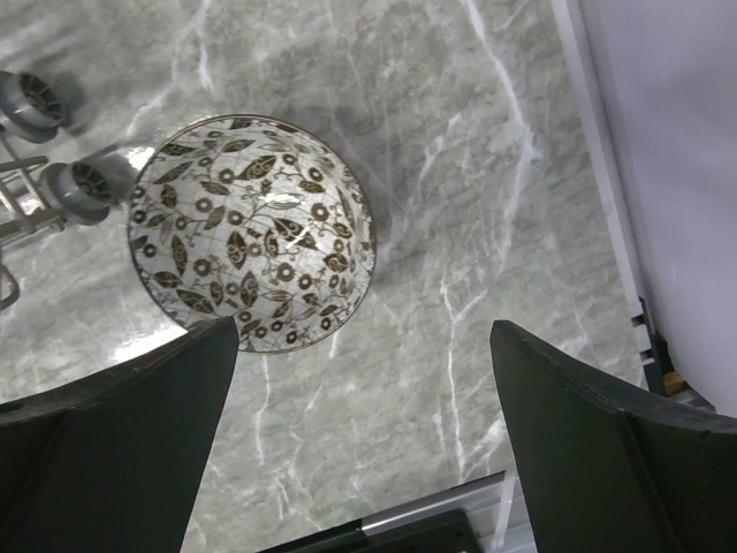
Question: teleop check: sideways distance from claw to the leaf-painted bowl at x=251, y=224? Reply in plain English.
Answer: The lateral shift required before the jaws line up with the leaf-painted bowl is 67 millimeters to the left.

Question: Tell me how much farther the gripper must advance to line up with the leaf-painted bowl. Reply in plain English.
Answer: Depth-wise, along the approach, the leaf-painted bowl lies in front of the fingers by 106 millimeters.

